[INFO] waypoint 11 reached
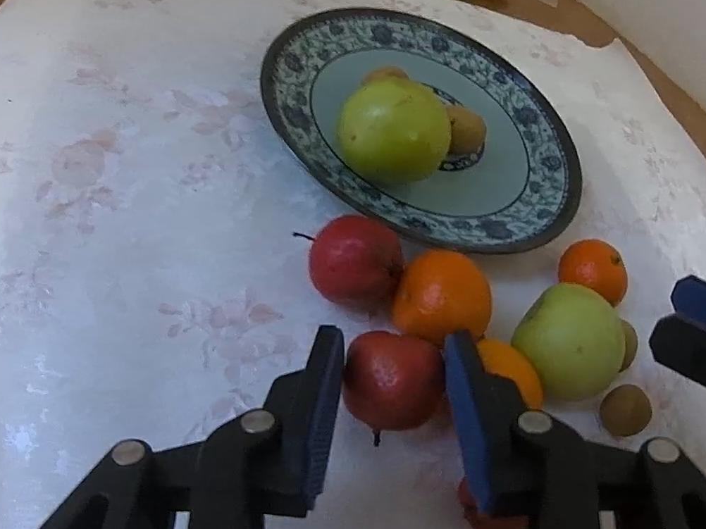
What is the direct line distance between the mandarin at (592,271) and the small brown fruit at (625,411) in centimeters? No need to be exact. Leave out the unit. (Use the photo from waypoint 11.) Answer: 6
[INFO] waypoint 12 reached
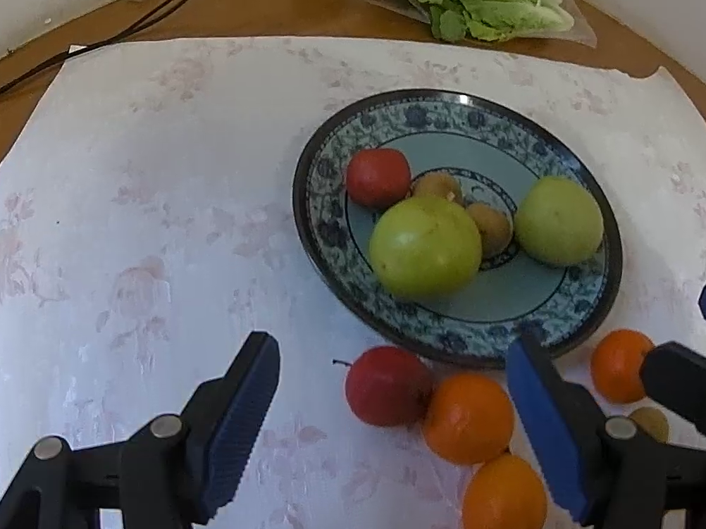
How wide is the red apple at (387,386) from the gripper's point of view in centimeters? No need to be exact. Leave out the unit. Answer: 3
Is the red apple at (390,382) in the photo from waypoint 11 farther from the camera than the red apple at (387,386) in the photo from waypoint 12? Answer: No
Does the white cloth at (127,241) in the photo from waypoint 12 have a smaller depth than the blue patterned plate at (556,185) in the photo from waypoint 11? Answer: Yes
